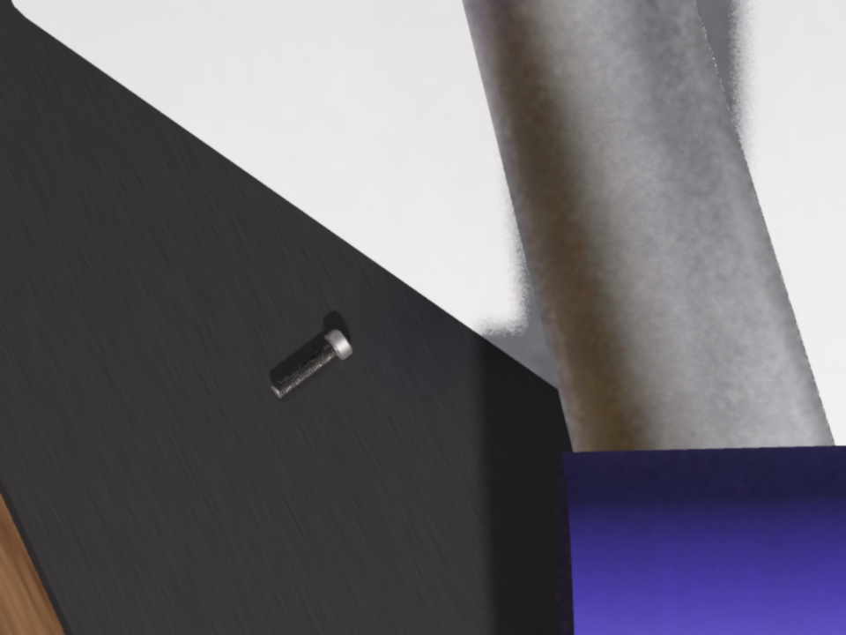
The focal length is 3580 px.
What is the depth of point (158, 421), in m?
1.12
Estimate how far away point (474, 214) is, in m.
1.14
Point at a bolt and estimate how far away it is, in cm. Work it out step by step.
Pixel: (315, 362)
Endpoints: (275, 391), (346, 338)
Apparent size = sqrt((346 - 275)^2 + (391 - 338)^2) = 89 px
True size ≈ 2.8 cm
Depth = focal length * true size / apparent size = 3580 * 2.8 / 89 = 112.6 cm
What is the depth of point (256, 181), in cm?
114.4
